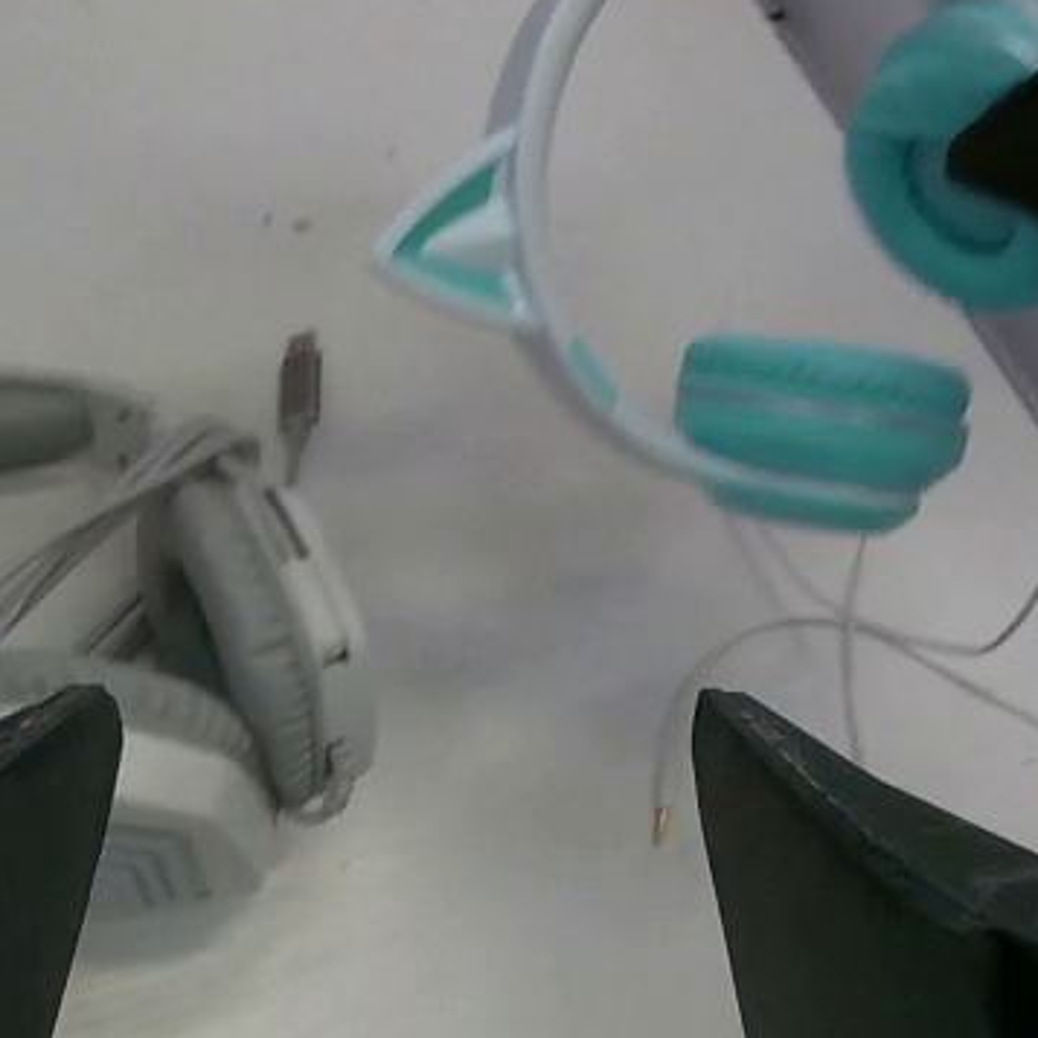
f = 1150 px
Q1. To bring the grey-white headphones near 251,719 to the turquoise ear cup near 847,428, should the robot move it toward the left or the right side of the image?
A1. right

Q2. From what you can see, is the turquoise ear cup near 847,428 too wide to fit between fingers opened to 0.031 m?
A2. Yep

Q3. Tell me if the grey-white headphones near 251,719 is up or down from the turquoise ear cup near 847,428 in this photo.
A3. down

